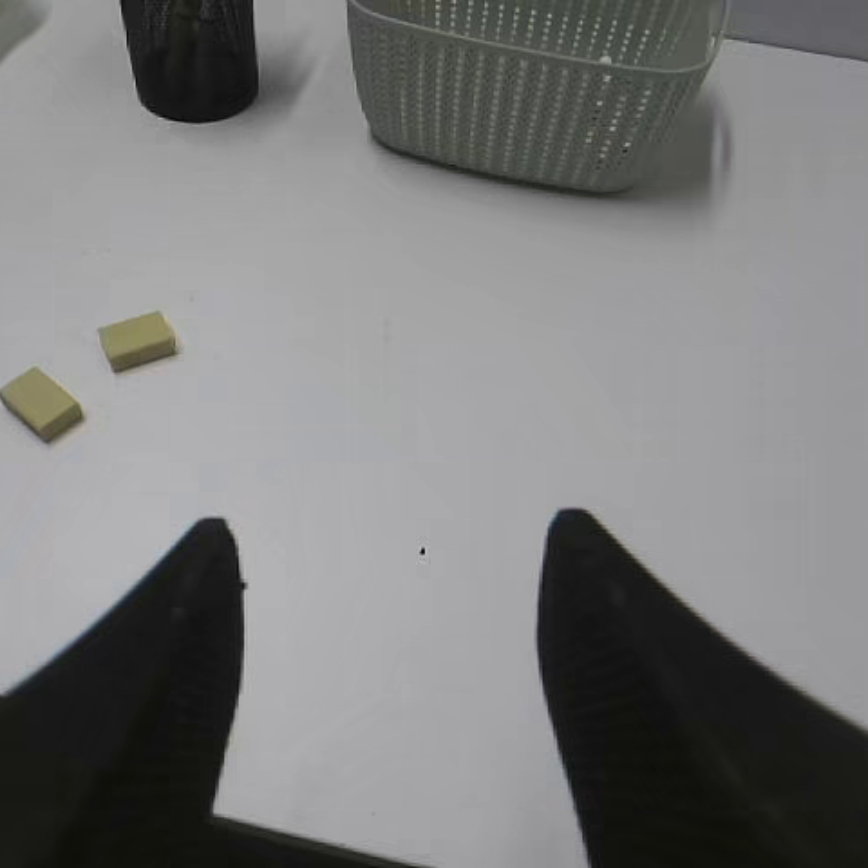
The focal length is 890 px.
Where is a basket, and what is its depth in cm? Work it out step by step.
Position in the image: (539, 91)
Edges: (358, 95), (693, 95)
Apparent size = 693 − 358 = 335 px
Actual size ≈ 18.1 cm
Depth = focal length × actual size / apparent size = 890 × 18.1 / 335 = 48.1 cm
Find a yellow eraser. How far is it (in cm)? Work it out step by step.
Position in the image: (145, 339)
Edges: (105, 351), (173, 330)
Apparent size = √((173 − 105)² + (351 − 330)²) = 71 px
Actual size ≈ 3.2 cm
Depth = focal length × actual size / apparent size = 890 × 3.2 / 71 = 40.1 cm
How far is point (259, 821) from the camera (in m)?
0.301
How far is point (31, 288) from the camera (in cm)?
44.4
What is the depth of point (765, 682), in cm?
8.0
